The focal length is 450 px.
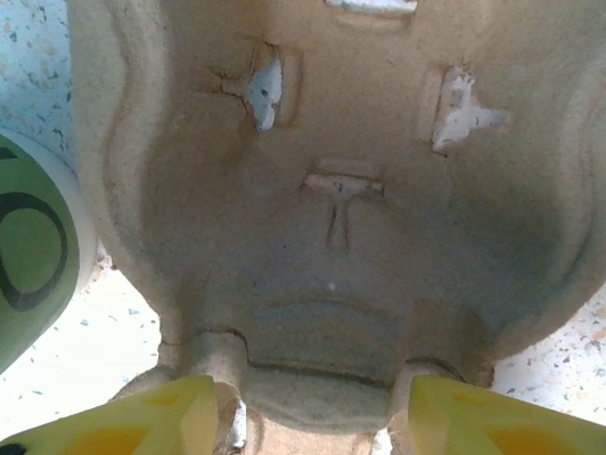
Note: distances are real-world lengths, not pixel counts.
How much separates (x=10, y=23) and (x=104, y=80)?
0.068 m

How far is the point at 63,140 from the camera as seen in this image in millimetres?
129

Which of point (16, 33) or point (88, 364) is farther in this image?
point (88, 364)

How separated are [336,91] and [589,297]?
0.247 ft

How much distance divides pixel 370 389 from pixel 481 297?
29mm

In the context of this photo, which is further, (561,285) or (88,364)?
(88,364)

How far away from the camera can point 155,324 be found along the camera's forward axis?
0.143 m

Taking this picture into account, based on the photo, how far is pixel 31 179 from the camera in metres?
0.109

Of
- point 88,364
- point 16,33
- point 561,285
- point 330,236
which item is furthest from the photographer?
point 88,364

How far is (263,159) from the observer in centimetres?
12.2

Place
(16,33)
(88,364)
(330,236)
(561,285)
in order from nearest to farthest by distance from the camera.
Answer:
(561,285) < (330,236) < (16,33) < (88,364)

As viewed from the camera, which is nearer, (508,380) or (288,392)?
(288,392)

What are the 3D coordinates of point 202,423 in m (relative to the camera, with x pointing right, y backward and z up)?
(-0.019, -0.083, -0.037)

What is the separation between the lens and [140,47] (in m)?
0.078

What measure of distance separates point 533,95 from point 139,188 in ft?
0.262

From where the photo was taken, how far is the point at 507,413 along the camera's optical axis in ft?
0.234

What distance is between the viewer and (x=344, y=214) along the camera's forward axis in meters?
0.108

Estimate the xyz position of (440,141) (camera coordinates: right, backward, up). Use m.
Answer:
(0.037, -0.119, 0.023)

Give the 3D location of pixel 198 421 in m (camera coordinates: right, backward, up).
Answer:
(-0.019, -0.081, -0.035)

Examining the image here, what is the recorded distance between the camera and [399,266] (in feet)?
0.322

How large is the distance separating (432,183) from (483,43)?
3.6cm

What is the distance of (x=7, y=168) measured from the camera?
0.341 ft

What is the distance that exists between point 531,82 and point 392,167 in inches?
1.60
